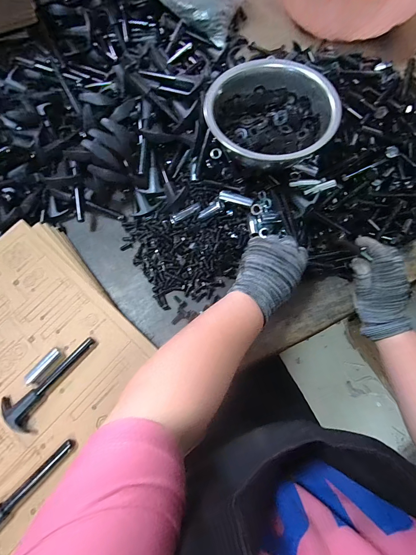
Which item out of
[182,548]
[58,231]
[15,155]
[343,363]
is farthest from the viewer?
[343,363]

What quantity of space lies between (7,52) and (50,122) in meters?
0.176

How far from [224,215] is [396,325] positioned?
28.0 cm

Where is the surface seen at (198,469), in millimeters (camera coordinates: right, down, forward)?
(-9, 178, 273)

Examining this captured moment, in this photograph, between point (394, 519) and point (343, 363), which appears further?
point (343, 363)

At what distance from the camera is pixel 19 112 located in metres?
0.496

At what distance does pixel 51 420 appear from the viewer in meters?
0.368

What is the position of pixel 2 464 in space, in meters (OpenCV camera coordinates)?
(-0.242, 0.220, 0.349)

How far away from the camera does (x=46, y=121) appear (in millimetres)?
534

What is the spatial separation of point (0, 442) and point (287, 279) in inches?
15.81

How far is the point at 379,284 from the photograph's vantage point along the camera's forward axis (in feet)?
1.206

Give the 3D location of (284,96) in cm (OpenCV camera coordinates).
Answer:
(11.5, -27.5, 44.9)

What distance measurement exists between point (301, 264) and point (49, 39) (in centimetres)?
66.7

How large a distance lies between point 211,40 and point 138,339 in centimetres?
64.3

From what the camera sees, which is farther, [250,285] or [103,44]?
[103,44]

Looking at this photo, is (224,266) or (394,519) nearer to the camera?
(394,519)

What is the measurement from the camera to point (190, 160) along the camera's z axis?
18.95 inches

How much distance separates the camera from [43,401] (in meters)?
0.371

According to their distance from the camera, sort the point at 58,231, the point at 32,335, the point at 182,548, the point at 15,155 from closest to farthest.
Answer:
the point at 182,548, the point at 32,335, the point at 58,231, the point at 15,155

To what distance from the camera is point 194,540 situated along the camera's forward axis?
0.582 feet

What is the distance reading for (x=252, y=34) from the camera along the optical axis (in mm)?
679

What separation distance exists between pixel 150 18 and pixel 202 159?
413mm

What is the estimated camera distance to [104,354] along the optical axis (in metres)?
0.389
